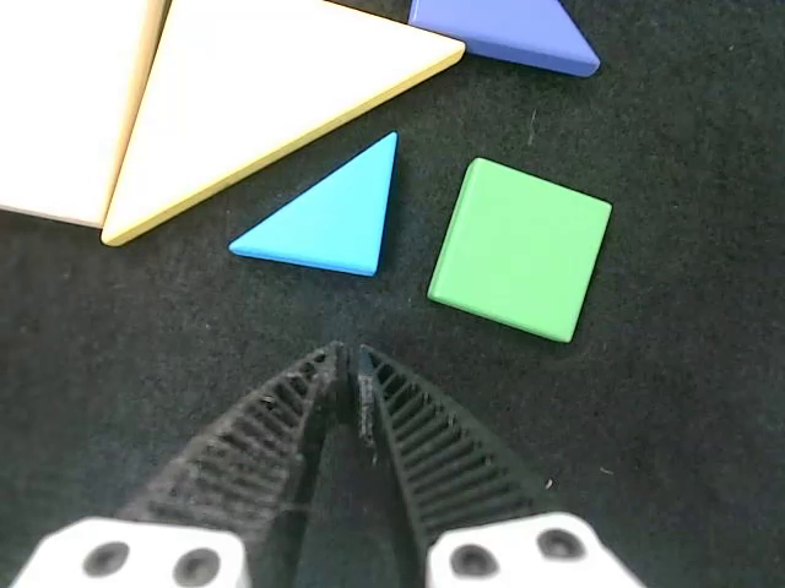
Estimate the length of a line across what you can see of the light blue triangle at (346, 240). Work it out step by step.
Real size: about 2.5 cm
Endpoints: (310, 187), (370, 274)
Size in pixels = sqrt((370 - 310)^2 + (274 - 187)^2) = 106 px
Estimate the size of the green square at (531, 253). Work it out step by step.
Real size: about 3.6 cm
Endpoints: (448, 226), (592, 274)
Size in pixels = sqrt((592 - 448)^2 + (274 - 226)^2) = 152 px
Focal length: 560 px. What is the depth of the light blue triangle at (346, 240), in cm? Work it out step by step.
Depth = focal length * real size / size in pixels = 560 * 2.5 / 106 = 13.2 cm
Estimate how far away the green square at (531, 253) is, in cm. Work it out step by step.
Depth = focal length * real size / size in pixels = 560 * 3.6 / 152 = 13.3 cm
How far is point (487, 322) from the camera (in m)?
0.136
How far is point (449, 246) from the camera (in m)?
0.130
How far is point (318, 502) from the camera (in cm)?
13.0
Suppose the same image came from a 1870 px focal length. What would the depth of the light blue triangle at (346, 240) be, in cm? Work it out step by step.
Depth = focal length * real size / size in pixels = 1870 * 2.5 / 106 = 44.1 cm
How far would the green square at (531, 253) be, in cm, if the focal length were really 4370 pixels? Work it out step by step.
Depth = focal length * real size / size in pixels = 4370 * 3.6 / 152 = 103.5 cm
